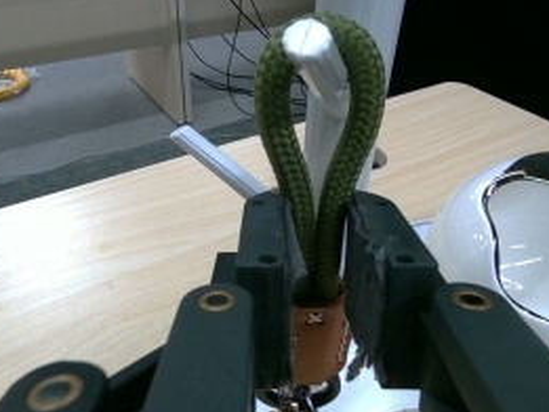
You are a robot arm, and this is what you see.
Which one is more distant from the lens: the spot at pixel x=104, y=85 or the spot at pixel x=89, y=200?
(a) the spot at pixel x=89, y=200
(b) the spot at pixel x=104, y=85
b
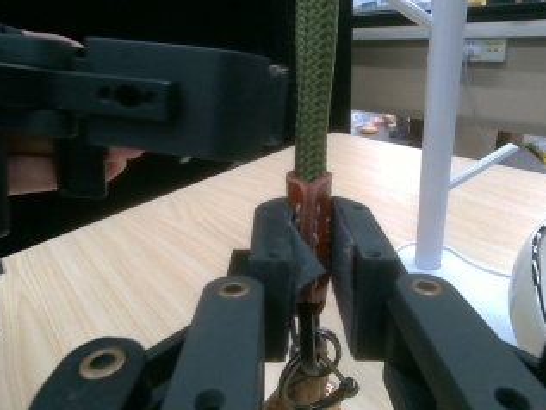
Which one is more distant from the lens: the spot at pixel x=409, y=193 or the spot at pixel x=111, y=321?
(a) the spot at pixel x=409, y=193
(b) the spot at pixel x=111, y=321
a
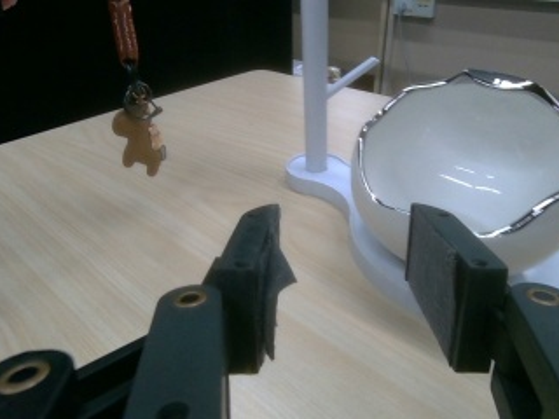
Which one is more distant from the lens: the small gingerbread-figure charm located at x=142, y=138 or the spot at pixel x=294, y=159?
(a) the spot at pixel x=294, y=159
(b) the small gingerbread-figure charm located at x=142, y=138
a
